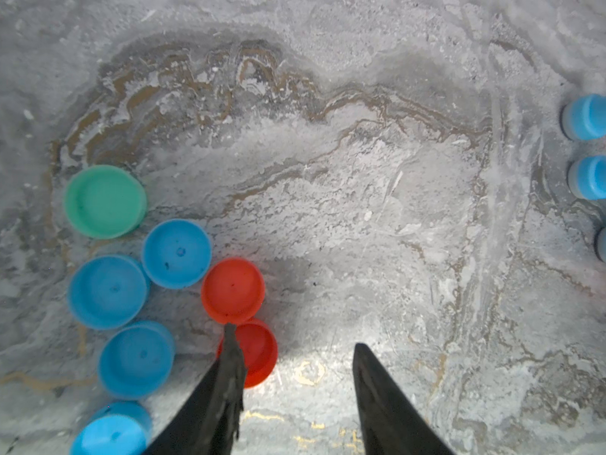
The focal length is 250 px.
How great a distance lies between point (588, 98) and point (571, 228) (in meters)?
0.08

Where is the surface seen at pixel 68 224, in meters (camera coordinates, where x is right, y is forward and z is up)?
(-0.093, 0.099, 0.001)

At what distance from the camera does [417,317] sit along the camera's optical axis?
143 millimetres

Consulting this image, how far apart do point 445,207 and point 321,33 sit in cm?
11.0

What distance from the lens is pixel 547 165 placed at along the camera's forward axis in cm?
16.5

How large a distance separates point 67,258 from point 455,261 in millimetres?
187

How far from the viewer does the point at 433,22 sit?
14.2 centimetres

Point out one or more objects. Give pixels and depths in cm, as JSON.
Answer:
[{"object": "red cap", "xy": [261, 354], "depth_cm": 11.6}, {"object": "table", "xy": [333, 177], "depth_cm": 12.8}]

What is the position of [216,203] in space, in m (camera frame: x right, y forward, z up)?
(-0.039, 0.114, 0.011)

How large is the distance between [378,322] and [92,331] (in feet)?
0.42

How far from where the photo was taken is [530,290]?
0.16m

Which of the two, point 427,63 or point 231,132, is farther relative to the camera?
point 427,63

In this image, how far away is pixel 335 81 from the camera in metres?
0.13

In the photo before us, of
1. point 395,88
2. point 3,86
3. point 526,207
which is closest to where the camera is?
point 3,86

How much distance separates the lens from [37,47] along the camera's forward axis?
9.4cm

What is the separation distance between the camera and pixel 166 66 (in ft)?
0.35

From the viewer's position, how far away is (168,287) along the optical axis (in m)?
0.10
